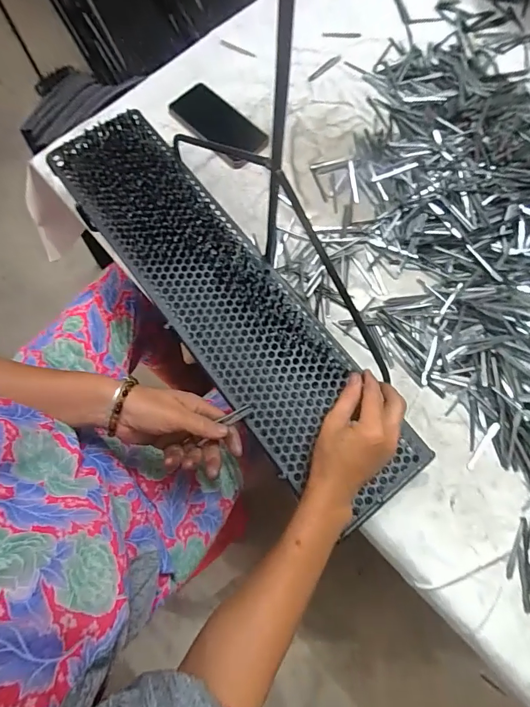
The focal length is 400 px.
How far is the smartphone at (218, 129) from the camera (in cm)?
62.4
